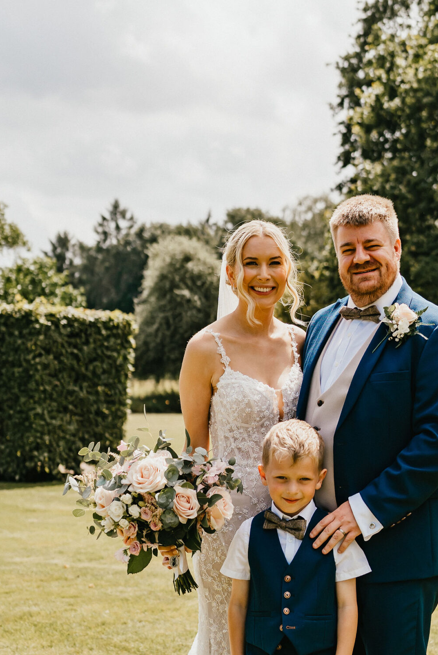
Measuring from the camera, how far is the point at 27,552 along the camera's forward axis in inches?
343

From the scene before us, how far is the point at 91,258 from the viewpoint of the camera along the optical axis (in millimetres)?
76345

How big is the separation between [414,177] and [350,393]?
74.8 ft

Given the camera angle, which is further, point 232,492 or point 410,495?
point 232,492

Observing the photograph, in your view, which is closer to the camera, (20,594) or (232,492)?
(232,492)

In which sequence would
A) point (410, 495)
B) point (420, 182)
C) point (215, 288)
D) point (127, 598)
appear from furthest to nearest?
point (215, 288) → point (420, 182) → point (127, 598) → point (410, 495)

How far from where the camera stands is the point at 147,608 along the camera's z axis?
21.9 feet

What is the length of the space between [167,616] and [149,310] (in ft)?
127

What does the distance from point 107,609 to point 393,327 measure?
4338 millimetres

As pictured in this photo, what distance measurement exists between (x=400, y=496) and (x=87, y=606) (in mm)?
4356

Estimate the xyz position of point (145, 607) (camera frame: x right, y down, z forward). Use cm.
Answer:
(-58, 221, 670)

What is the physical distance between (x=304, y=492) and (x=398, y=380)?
0.54 metres

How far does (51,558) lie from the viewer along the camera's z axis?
8.49 m

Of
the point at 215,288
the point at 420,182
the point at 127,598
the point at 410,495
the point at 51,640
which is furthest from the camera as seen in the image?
the point at 215,288

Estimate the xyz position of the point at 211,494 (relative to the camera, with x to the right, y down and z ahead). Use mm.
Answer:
(-29, 628, 3227)

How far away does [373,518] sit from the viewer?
9.83 feet

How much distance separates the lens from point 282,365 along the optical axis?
12.6ft

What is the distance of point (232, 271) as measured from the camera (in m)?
3.82

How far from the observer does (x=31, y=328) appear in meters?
13.7

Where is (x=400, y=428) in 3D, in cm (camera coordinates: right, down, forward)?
(67, 38, 318)

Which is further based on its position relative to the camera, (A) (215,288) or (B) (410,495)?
(A) (215,288)

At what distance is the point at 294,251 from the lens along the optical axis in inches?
163

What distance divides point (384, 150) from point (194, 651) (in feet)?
84.9
